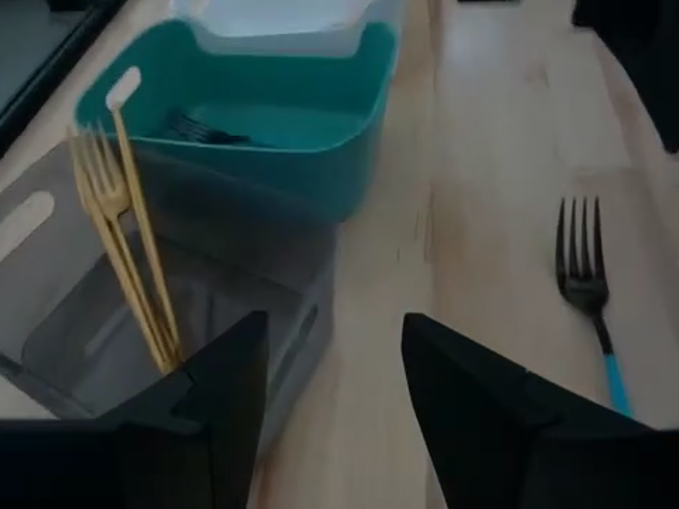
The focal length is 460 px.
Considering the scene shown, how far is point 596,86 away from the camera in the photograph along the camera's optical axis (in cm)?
37.5

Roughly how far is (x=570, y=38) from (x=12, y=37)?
3.170 m

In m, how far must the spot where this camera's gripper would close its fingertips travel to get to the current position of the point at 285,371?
0.144

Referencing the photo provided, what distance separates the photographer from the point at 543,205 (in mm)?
305

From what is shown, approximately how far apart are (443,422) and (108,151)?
0.247 metres

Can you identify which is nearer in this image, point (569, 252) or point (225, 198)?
point (225, 198)

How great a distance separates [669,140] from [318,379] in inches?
7.03

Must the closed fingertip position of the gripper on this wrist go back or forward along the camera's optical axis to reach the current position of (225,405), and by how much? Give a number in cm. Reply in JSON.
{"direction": "back", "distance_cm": 4.6}

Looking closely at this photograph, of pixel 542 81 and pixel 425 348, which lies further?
pixel 542 81

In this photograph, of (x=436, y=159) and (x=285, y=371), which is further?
(x=436, y=159)

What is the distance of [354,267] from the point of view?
28.6cm

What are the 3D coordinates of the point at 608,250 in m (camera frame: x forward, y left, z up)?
(0.280, -0.157, 0.002)

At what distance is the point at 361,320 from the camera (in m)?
0.263

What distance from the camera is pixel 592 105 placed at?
36.2 centimetres

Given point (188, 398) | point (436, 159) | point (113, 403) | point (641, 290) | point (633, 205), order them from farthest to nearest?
1. point (436, 159)
2. point (633, 205)
3. point (641, 290)
4. point (113, 403)
5. point (188, 398)

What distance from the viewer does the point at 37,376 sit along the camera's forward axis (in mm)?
252

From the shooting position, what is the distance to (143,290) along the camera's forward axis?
22.9 centimetres

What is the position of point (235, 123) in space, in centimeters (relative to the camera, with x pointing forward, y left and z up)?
(37.8, 8.7, 11.0)

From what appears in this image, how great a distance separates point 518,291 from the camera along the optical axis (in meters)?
0.268

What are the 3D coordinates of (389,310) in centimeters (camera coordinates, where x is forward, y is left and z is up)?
(26.6, -2.8, -3.2)

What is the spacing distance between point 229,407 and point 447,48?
1.423 feet

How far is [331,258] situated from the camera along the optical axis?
0.284 m

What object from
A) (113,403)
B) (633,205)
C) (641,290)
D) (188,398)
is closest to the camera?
(188,398)

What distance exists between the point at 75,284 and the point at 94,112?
0.119 metres

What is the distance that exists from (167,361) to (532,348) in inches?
7.39

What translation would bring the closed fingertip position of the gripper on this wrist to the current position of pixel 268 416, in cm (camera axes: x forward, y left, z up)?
(11.0, 3.6, -5.9)

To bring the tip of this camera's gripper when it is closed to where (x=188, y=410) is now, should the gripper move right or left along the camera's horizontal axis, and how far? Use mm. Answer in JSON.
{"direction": "left", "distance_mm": 21}
